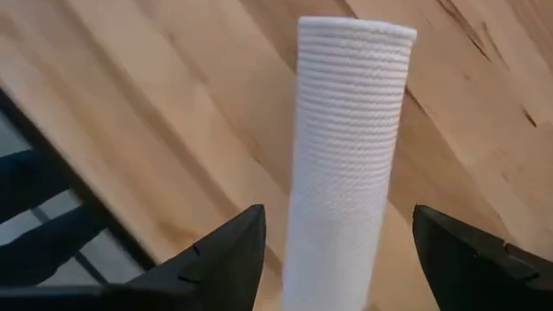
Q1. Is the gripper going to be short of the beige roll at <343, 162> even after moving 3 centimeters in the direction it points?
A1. yes

